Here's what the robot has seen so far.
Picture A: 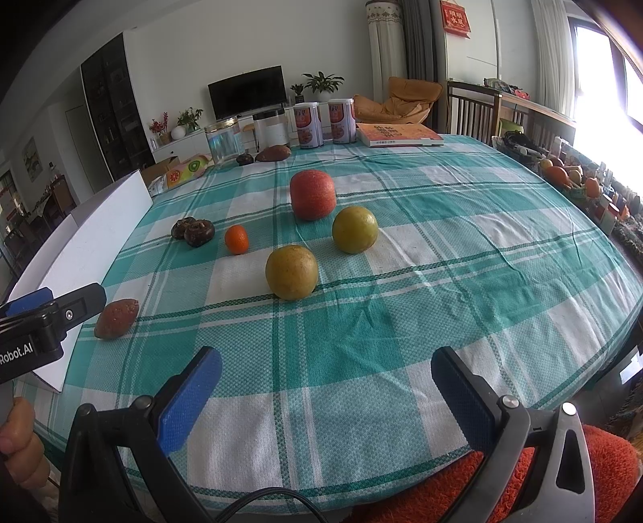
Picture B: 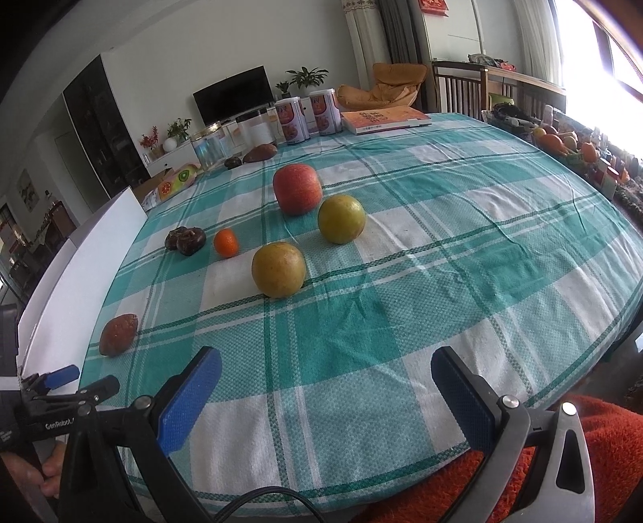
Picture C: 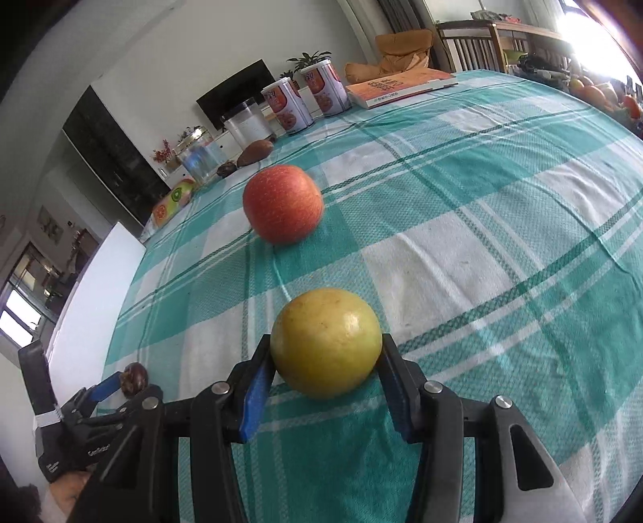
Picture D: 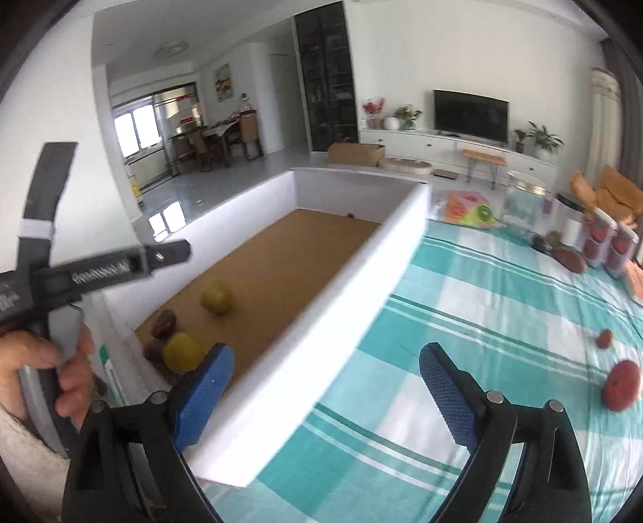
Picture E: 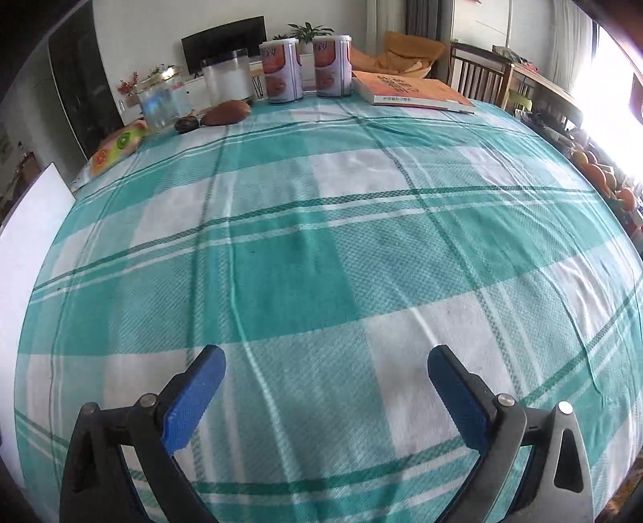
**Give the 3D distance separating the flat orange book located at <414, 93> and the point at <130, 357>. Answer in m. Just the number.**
0.492

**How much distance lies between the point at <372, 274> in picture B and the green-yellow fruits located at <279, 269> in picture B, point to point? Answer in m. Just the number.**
0.084

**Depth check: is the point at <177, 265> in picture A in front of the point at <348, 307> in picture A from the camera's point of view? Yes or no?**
no

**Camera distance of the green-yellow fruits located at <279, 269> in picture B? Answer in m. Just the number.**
0.201

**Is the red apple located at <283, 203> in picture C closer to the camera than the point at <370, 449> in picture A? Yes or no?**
no

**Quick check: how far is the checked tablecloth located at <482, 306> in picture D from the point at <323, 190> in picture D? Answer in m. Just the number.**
0.369

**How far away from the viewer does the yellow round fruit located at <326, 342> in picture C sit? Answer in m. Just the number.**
0.084

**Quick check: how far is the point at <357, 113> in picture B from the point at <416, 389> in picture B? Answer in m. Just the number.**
0.667

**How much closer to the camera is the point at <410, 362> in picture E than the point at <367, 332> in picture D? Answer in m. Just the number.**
0.154

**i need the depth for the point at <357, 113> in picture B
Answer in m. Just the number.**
0.564

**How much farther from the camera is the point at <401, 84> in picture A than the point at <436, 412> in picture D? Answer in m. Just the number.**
1.609

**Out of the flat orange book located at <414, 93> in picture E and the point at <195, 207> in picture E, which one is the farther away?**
flat orange book located at <414, 93> in picture E

